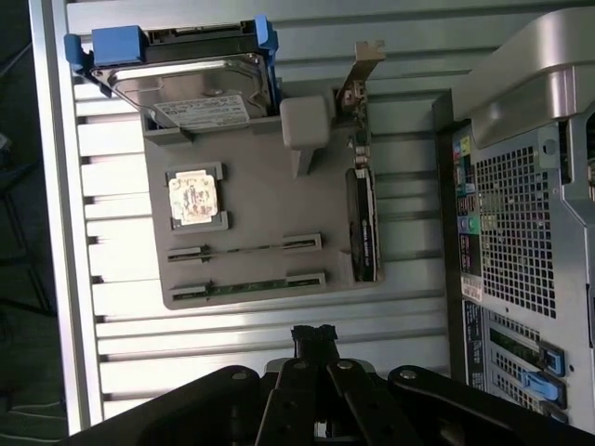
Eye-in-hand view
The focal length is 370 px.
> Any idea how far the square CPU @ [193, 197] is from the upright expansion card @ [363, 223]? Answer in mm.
It's about 160 millimetres.
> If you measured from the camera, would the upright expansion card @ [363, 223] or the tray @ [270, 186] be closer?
The upright expansion card is nearer the lens.
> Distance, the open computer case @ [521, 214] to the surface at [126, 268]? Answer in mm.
It's about 347 millimetres.
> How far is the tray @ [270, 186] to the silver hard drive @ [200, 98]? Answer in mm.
About 118 millimetres, straight-line.
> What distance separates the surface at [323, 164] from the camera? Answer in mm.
353 millimetres from the camera.
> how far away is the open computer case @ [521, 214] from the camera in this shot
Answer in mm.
Roughly 252 millimetres.
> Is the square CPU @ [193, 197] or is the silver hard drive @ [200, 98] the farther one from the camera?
It would be the square CPU.
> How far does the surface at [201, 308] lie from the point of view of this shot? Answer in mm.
Looks like 363 millimetres.
